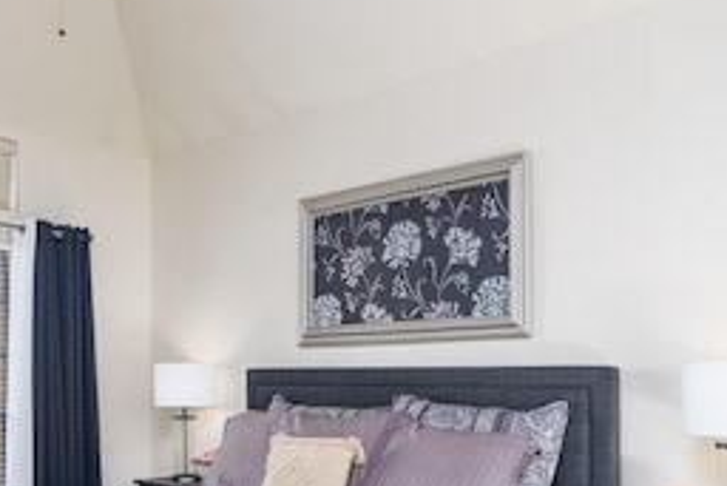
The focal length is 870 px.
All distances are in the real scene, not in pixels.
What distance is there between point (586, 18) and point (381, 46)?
1.00 meters

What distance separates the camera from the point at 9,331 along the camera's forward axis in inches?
198

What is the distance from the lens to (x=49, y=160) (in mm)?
5403

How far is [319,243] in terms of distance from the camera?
15.8ft

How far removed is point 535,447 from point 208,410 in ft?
8.70

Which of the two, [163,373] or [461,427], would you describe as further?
[163,373]

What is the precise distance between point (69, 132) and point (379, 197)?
218 cm

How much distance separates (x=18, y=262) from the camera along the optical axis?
16.6 feet

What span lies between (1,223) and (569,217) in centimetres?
321

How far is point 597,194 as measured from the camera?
3.84 metres

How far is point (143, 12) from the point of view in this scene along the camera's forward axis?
5.07 m

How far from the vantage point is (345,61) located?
4.66 meters

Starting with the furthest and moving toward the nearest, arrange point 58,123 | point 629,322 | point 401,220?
point 58,123, point 401,220, point 629,322

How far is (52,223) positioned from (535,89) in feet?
9.72

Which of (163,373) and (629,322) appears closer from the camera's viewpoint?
(629,322)

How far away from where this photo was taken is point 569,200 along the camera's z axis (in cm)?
392

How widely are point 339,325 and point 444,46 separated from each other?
1.46 metres

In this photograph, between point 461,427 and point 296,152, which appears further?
point 296,152

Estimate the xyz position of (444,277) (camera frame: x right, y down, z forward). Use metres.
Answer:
(0.38, 0.18, 4.24)

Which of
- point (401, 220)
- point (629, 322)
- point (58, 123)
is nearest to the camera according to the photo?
point (629, 322)

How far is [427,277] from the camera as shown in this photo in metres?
4.30

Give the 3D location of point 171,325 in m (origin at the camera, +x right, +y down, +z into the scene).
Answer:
(-1.27, 0.55, 5.68)

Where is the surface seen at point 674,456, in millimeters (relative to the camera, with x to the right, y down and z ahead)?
(1228, 856, 3487)
